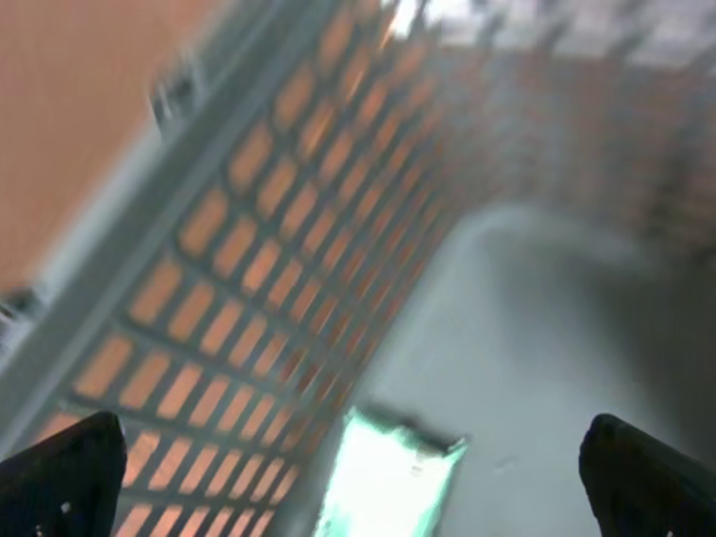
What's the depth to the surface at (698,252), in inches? 12.2 inches
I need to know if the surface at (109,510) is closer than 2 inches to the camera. no
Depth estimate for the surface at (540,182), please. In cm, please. 34.5 centimetres
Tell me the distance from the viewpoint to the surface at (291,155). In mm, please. 227 millimetres
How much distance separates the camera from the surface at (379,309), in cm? 34.0 centimetres
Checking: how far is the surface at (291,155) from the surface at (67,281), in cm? 10.8 centimetres
